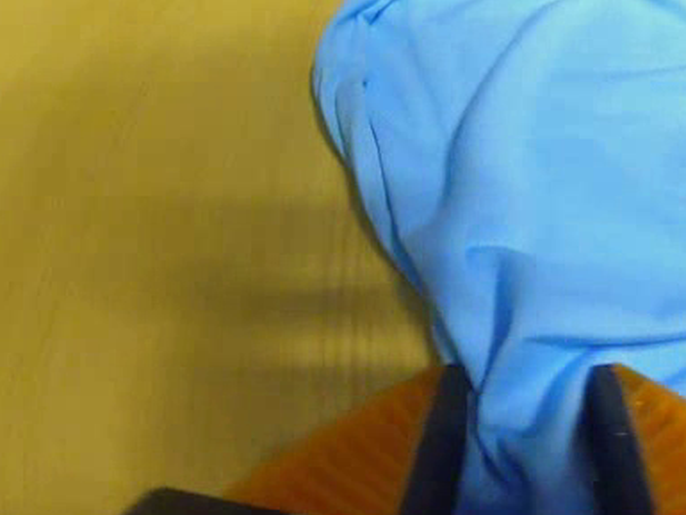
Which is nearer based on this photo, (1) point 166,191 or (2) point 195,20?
(1) point 166,191

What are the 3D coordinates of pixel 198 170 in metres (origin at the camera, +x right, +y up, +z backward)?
(-0.061, 0.037, -0.229)

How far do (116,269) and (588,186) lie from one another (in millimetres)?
176

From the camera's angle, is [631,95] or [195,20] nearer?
[631,95]

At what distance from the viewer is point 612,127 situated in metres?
0.184

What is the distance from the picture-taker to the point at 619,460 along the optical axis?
3.75 inches

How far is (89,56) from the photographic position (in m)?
0.312

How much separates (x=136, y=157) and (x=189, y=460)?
0.148 meters

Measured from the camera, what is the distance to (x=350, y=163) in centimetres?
20.9

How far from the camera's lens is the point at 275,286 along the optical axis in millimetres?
190

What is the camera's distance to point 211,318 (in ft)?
0.620

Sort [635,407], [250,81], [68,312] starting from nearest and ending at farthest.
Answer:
[635,407] → [68,312] → [250,81]

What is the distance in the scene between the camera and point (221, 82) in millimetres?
260

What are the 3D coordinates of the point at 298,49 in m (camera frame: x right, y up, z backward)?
(-0.026, 0.112, -0.262)

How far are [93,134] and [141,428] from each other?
0.165m

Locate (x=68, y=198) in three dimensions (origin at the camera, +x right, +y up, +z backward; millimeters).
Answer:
(-128, 22, -241)

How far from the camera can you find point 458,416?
0.125 meters

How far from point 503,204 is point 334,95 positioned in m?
0.097

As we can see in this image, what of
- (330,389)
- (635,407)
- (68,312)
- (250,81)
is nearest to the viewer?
(635,407)

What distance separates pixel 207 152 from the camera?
0.233 meters

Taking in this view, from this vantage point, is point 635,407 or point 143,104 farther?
point 143,104

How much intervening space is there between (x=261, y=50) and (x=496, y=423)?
8.85 inches

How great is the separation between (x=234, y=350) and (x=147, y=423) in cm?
4.3
